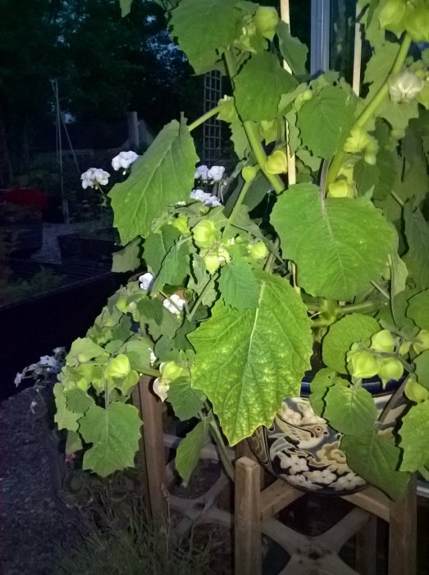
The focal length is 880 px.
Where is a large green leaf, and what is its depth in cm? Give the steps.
Location: (253, 356)
Edge pixels: (222, 429), (285, 281)
Span in pixels = sqrt((285 - 222)^2 + (429 - 281)^2) = 161 px
Actual span ≈ 18.8 cm
Distance from the camera = focal length * actual span / span in pixels = 880 * 18.8 / 161 = 102.8 cm
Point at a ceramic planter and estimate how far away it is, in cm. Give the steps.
Location: (312, 444)
Edge pixels: (262, 462), (403, 408)
Span in pixels = sqrt((403 - 262)^2 + (462 - 408)^2) = 151 px
Actual span ≈ 20.6 cm
Distance from the camera = focal length * actual span / span in pixels = 880 * 20.6 / 151 = 120.1 cm
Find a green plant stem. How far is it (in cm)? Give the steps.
Location: (371, 108)
Edge pixels: (326, 185), (410, 39)
Span in pixels = sqrt((410 - 326)^2 + (185 - 39)^2) = 168 px
Actual span ≈ 20.4 cm
Distance from the camera = focal length * actual span / span in pixels = 880 * 20.4 / 168 = 106.9 cm
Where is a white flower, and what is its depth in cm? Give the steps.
Location: (404, 86)
Edge pixels: (390, 94), (420, 78)
Span in pixels = sqrt((420 - 390)^2 + (94 - 78)^2) = 34 px
Actual span ≈ 4.0 cm
Distance from the camera = focal length * actual span / span in pixels = 880 * 4.0 / 34 = 103.5 cm
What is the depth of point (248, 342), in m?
1.042
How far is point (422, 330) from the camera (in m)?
1.102
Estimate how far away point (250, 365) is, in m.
1.033
